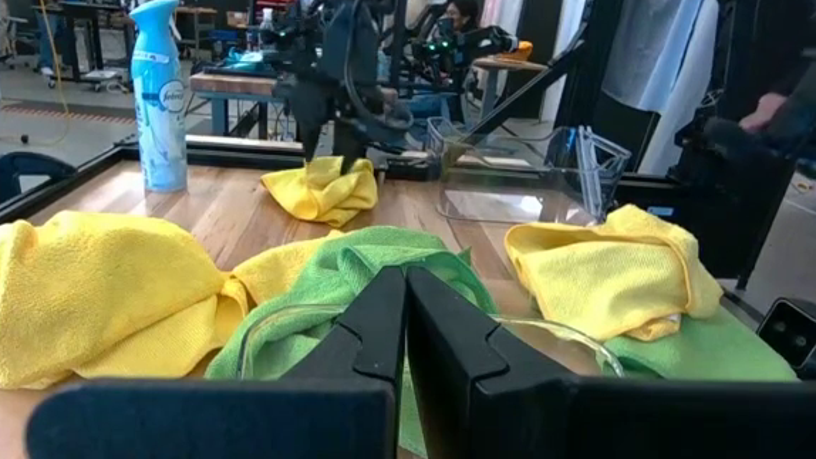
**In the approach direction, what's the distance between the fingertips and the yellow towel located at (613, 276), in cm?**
Roughly 24.1 centimetres ahead of the tips.

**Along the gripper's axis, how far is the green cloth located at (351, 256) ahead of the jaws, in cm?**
About 22.4 centimetres along the axis.

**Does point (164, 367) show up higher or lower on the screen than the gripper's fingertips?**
In the image, point (164, 367) appears lower than the gripper's fingertips.

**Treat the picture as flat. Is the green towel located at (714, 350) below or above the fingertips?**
In the picture, the green towel located at (714, 350) is below the fingertips.

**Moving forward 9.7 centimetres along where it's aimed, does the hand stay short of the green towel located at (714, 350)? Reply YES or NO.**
YES.

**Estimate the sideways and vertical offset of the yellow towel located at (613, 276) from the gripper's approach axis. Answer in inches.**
It's 7.6 inches right and 4.9 inches down in the gripper's frame.

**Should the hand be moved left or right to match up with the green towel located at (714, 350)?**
right

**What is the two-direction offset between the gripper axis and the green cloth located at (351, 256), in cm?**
Aligning the claw with the green cloth located at (351, 256) in the gripper's frame takes 2.2 centimetres left and 9.9 centimetres down.

